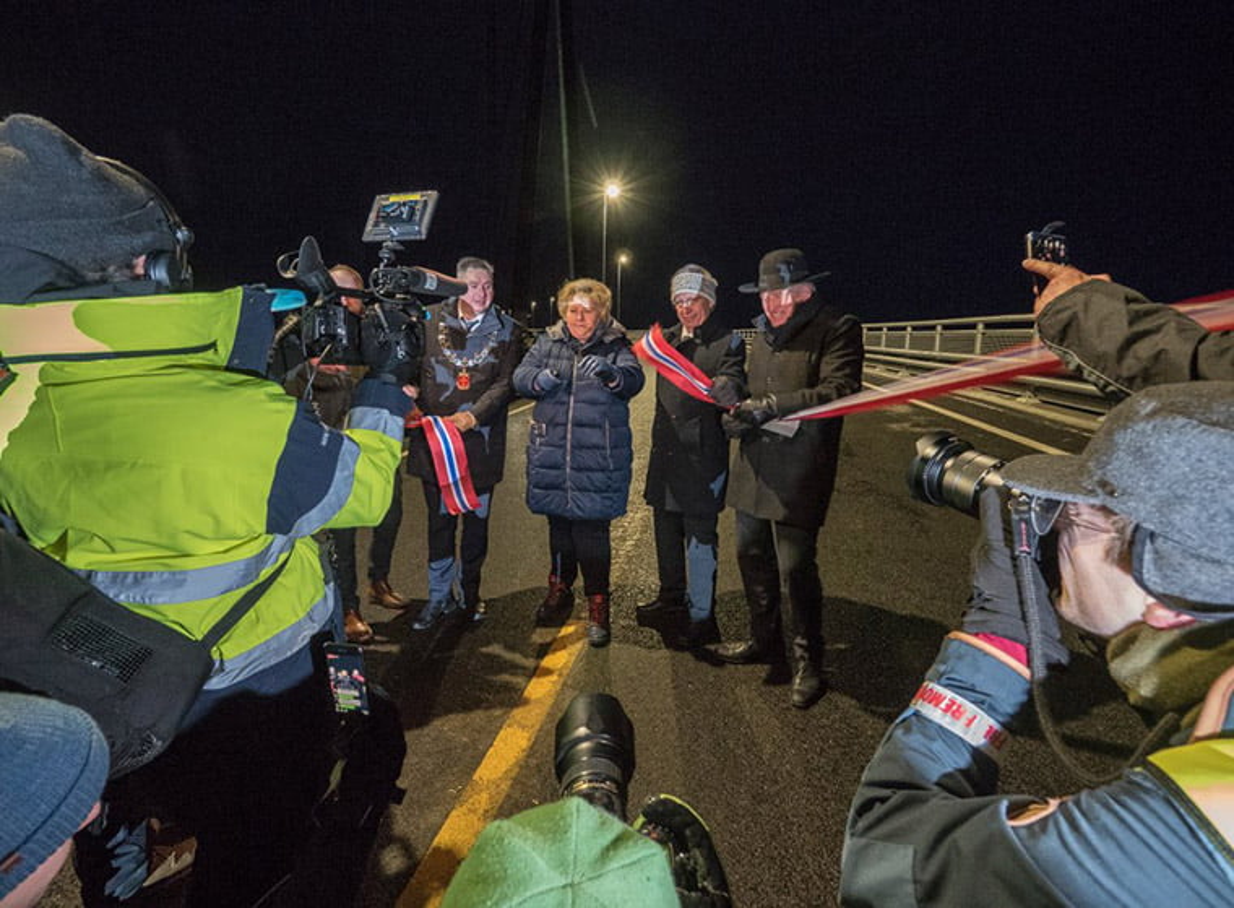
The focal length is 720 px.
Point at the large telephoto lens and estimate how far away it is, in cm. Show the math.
Pixel: (596, 751)
Edge pixels: (588, 694), (604, 809)
Apparent span = sqrt((604 - 588)^2 + (809 - 694)^2) = 116 px
Actual span ≈ 15.2 cm
Depth = focal length * actual span / apparent span = 720 * 15.2 / 116 = 94.3 cm
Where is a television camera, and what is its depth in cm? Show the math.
Pixel: (377, 299)
Edge pixels: (327, 361), (435, 192)
Apparent span = sqrt((435 - 327)^2 + (361 - 192)^2) = 201 px
Actual span ≈ 41.2 cm
Depth = focal length * actual span / apparent span = 720 * 41.2 / 201 = 147.6 cm
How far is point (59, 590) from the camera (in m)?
0.983
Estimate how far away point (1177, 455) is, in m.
0.885
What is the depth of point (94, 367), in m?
1.055
